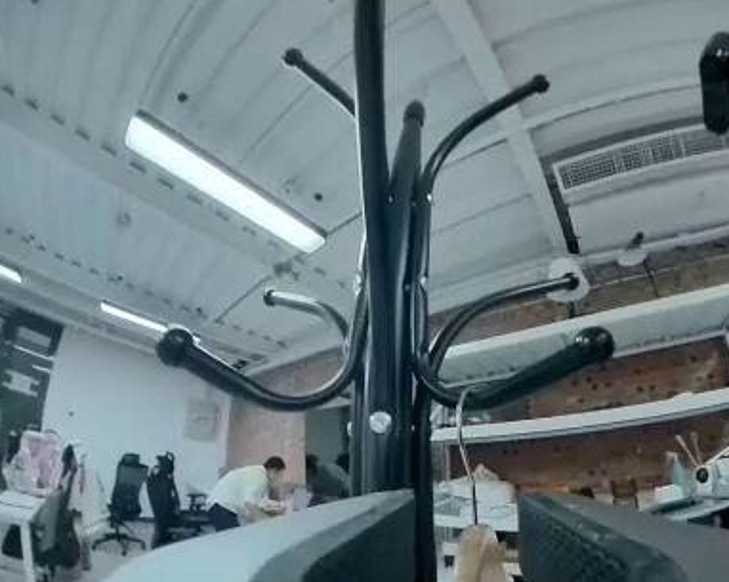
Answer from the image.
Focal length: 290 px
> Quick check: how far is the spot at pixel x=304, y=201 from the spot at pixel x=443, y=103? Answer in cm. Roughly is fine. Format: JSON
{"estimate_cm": 111}
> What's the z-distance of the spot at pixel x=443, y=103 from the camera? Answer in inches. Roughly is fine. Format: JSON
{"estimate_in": 54}
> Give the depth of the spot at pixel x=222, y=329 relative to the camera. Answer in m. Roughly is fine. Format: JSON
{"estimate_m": 4.03}
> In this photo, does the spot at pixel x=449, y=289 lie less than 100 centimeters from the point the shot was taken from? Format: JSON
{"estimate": false}
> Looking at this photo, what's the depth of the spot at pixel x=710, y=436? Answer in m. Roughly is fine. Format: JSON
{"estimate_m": 0.65}
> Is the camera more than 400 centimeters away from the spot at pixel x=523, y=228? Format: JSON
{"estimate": false}
